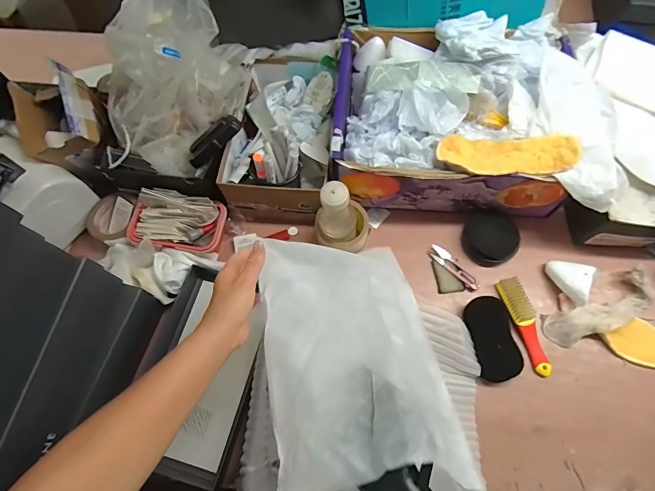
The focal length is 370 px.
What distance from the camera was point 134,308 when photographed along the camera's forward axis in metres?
0.562

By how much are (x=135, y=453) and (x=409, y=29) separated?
2.489ft

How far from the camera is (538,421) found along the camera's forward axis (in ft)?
1.793

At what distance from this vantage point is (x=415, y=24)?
67.8 centimetres

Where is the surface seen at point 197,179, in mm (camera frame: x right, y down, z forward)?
(-219, -112, 622)

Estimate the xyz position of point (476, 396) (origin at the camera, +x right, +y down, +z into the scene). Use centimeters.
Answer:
(22.9, 23.1, 56.2)

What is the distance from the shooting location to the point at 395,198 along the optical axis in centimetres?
65.9

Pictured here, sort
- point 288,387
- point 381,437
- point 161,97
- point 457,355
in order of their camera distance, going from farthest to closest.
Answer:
point 161,97, point 457,355, point 288,387, point 381,437

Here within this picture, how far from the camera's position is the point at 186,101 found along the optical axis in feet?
2.074

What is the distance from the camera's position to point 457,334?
0.558 m

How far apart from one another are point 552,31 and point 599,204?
32.9 centimetres

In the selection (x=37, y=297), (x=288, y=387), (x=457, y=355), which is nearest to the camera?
(x=288, y=387)

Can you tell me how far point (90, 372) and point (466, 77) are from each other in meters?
0.727

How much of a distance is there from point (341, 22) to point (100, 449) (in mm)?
732

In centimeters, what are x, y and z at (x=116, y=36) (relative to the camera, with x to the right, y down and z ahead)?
(-31.8, -31.5, 55.6)

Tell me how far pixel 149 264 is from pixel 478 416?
592mm

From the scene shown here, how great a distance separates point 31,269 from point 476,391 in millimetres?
616

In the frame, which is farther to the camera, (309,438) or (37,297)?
(37,297)

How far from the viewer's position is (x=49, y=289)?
17.72 inches

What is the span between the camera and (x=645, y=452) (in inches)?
21.01

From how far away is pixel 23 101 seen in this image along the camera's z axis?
2.106 feet

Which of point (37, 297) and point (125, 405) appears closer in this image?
point (125, 405)

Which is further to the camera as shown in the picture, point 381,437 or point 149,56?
point 149,56
